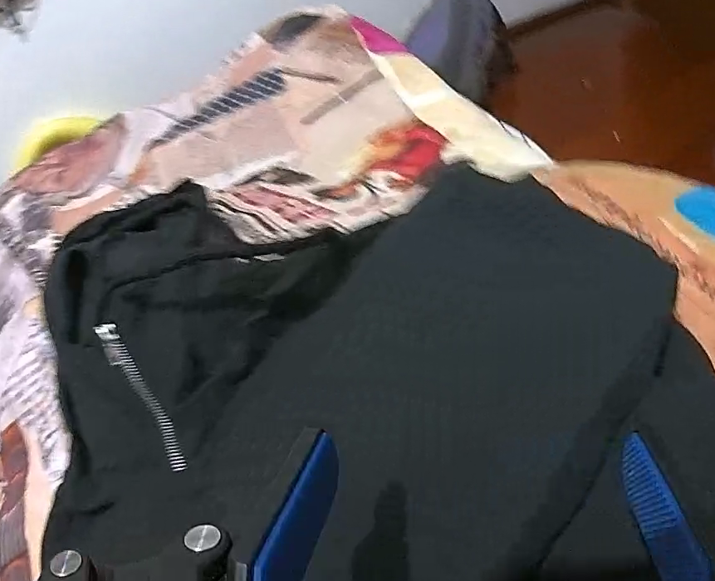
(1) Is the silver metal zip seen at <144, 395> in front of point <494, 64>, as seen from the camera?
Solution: Yes
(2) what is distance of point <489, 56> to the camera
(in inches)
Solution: 52.7 inches or so.
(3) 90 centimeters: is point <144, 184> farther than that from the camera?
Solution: No
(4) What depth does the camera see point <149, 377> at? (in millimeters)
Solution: Close to 296 millimeters.
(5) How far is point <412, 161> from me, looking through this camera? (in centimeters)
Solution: It's about 51.1 centimeters away.
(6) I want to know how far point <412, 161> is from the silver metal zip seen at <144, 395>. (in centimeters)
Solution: The distance is about 34.6 centimeters.
